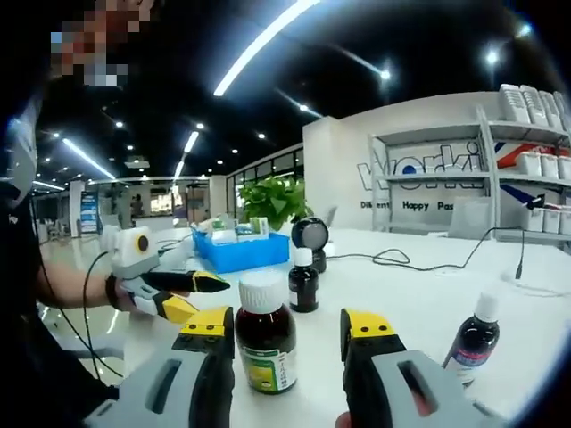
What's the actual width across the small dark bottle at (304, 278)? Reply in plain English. 1.7 in
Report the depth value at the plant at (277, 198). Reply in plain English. Roughly 31.7 in from the viewpoint.
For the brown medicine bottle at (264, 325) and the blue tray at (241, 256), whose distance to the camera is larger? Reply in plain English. That's the blue tray.
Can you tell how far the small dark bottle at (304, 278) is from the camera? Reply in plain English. Its depth is about 10.7 in.
